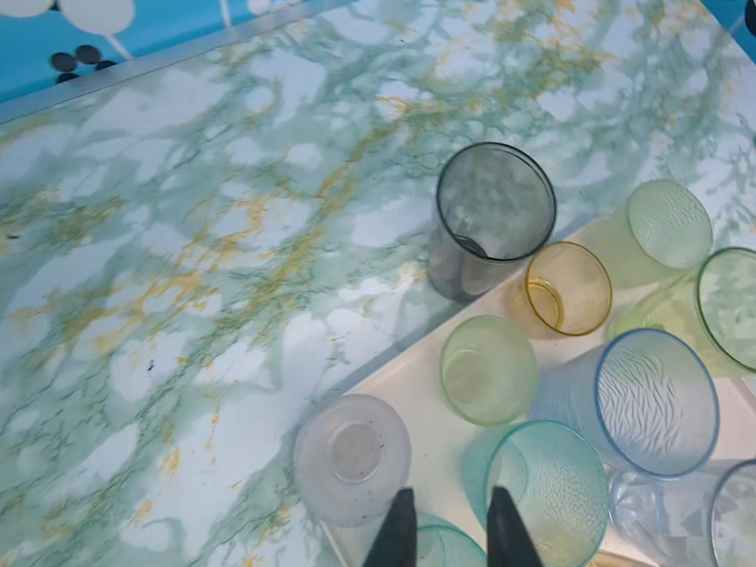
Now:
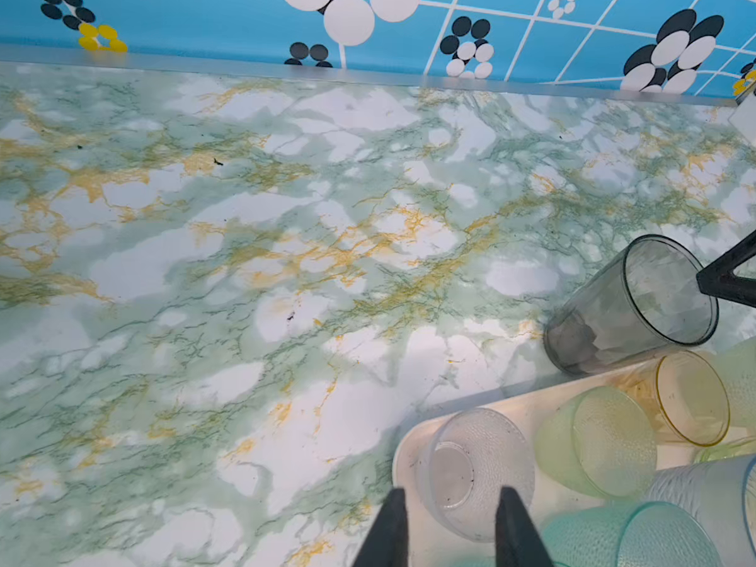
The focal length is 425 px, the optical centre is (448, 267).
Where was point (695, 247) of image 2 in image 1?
[578, 108]
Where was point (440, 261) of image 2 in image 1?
[297, 241]
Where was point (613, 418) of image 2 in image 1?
[482, 347]
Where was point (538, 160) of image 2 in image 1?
[382, 79]
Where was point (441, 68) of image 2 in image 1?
[243, 11]
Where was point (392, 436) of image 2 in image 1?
[293, 437]
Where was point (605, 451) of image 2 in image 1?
[479, 384]
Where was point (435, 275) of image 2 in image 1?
[295, 258]
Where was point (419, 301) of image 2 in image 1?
[284, 293]
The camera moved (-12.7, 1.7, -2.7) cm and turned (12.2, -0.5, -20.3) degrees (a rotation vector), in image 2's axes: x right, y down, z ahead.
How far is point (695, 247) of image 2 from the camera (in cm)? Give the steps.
In image 1: (578, 108)
Lens distortion: small, but non-square pixels can throw off triangulation
Depth ≈ 54.5 cm
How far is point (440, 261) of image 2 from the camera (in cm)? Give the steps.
In image 1: (297, 241)
Lens distortion: small
Without the rotation = (297, 241) rotated by (-12.2, 0.5, 20.3) degrees = (304, 280)
Shift in x = 304 - 440 = -136 px
Pixels from centre = 304 - 448 = -144 px
Depth = (focal length * move right - pixels from centre * move ahead) / shift = (425 * (-12.7) - (-144) * (-2.7)) / (-136) = (-5397.5 - 388.8) / (-136) = -5786.3 / (-136) = 42.5 cm
